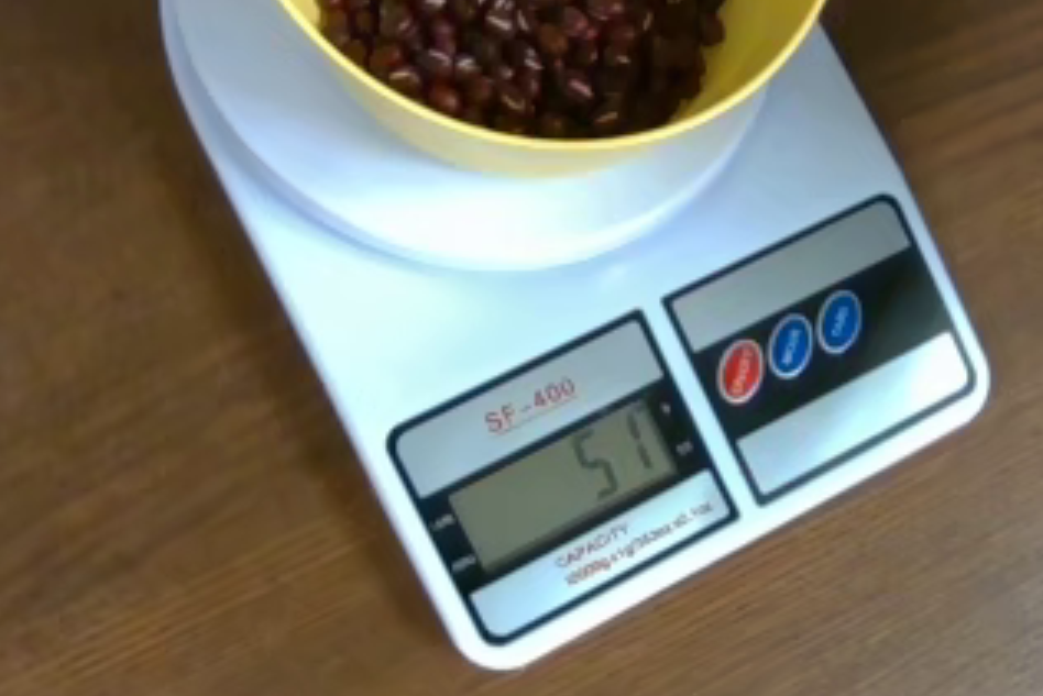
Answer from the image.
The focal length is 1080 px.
**Set the gripper width for the display at (533, 499): how wide is it (meters)? Leave out the unit.**
0.020

